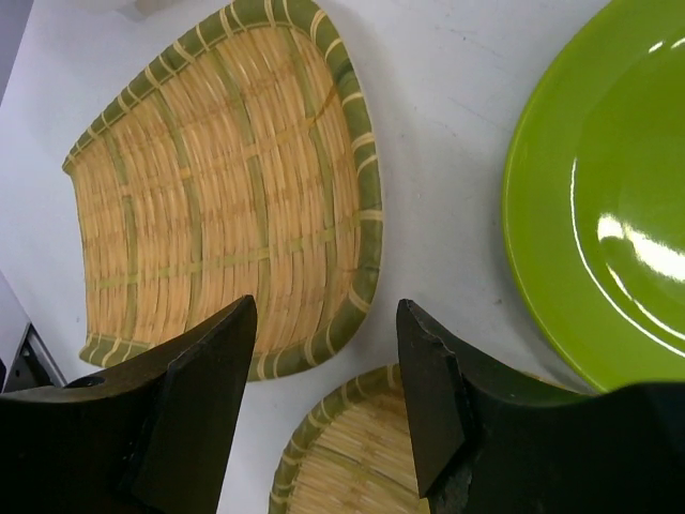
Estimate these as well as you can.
**Question:** Is the spot at (50, 339) nearer than 21 cm to the camera or not? (Y/N)
**Answer:** N

**Question:** Any idea how far the spot at (313, 286) is from the spot at (634, 132) in cm?
**Answer:** About 12.8 cm apart.

**Question:** In this picture, how far from the camera is the spot at (284, 482) in cm?
**Answer:** The depth is 18.2 cm.

